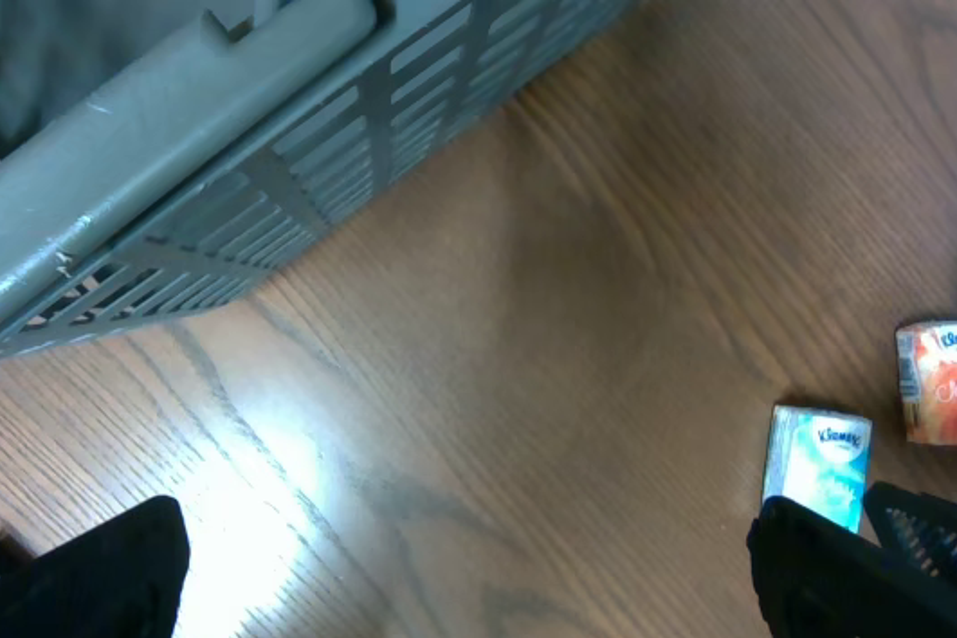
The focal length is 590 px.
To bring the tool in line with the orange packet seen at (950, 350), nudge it right.
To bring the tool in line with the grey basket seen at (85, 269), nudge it left.
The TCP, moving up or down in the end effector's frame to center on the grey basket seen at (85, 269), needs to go 0.029 m up.
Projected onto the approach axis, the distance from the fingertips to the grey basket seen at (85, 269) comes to 0.044 m.
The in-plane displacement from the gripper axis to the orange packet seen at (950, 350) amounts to 0.298 m right and 0.097 m down.
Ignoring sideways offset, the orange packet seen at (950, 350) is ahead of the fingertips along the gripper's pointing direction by 0.242 m.
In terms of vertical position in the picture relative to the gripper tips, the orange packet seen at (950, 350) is further up.
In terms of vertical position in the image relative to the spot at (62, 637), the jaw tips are further up.
